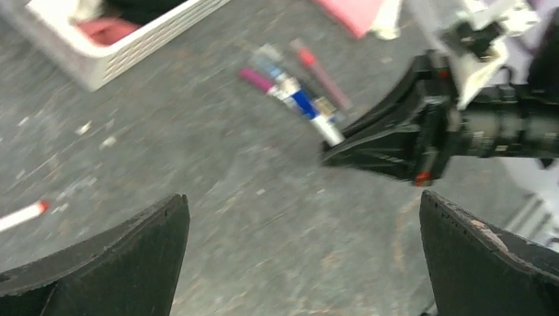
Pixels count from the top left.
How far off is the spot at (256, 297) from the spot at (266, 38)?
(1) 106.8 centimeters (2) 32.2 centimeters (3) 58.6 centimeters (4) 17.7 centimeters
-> (2) 32.2 centimeters
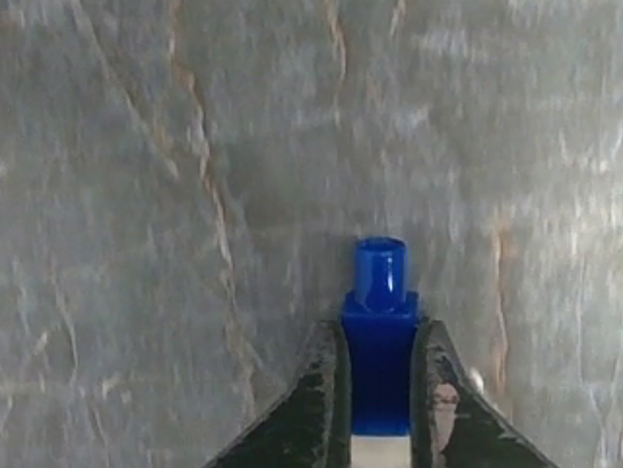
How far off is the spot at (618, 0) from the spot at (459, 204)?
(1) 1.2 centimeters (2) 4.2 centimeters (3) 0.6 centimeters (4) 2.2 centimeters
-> (2) 4.2 centimeters
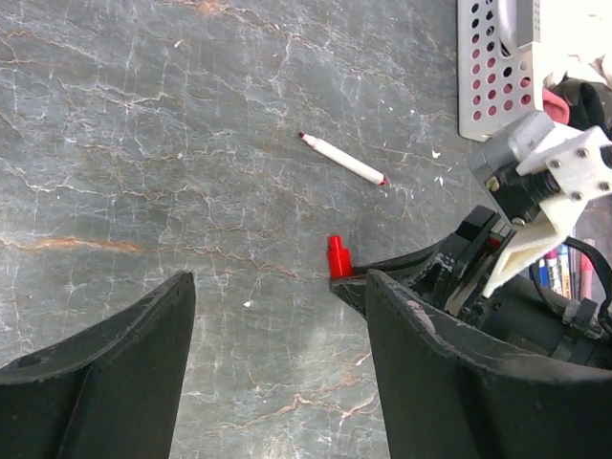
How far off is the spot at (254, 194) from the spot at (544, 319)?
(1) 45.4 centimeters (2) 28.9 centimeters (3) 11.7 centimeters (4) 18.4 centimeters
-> (4) 18.4 centimeters
